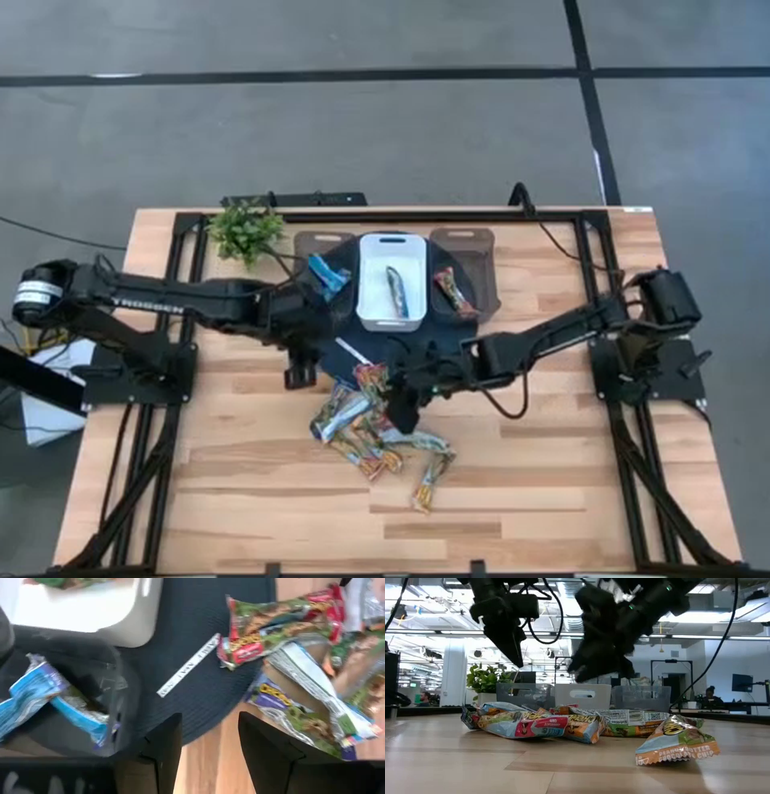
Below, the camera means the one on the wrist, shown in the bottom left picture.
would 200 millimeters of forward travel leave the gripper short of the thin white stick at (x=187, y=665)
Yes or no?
no

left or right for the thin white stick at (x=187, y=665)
left

